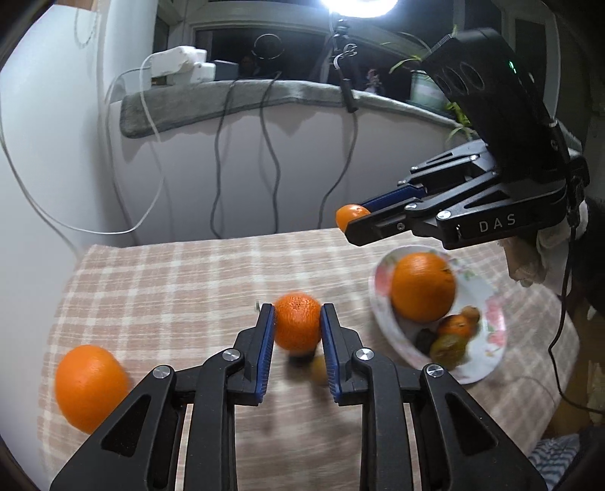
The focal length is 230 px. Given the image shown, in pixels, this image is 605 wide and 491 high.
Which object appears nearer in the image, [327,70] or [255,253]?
[255,253]

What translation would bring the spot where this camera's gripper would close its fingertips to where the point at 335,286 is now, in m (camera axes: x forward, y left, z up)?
(0.118, -0.042, -0.003)

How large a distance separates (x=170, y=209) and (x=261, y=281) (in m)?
0.311

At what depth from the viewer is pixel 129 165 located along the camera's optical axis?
0.332m

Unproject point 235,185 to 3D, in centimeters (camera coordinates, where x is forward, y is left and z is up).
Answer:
(43.3, 12.3, 12.9)

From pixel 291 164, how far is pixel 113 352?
420 millimetres

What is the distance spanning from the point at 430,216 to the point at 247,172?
0.378 meters

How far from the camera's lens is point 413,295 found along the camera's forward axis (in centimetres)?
18.5

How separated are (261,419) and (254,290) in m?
0.127

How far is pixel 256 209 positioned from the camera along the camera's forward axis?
1.582ft

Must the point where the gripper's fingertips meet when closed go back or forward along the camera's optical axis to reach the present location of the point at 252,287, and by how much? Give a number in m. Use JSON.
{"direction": "forward", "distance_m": 0.102}

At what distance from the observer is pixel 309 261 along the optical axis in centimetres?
27.3

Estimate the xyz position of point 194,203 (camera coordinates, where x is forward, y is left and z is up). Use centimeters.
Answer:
(43.0, 20.9, 9.7)

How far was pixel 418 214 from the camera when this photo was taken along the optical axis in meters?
0.113

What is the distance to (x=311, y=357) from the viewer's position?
183 millimetres

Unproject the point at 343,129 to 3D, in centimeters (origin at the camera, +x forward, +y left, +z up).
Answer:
(40.5, -8.9, 23.9)

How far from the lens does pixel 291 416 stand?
142 mm

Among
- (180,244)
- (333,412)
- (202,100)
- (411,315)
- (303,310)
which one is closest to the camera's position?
(303,310)

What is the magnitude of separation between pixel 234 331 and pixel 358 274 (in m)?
0.153

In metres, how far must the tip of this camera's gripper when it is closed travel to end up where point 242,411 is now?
0.097

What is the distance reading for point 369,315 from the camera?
0.222 meters

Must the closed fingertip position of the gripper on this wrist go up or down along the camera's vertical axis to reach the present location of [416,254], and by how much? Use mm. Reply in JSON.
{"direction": "up", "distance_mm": 31}

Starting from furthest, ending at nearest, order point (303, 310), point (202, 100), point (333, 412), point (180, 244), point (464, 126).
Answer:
point (464, 126) > point (202, 100) > point (180, 244) > point (333, 412) > point (303, 310)

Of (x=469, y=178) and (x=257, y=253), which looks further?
(x=257, y=253)

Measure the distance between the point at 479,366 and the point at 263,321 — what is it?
20.3 cm

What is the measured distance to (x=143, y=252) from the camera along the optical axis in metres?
0.249
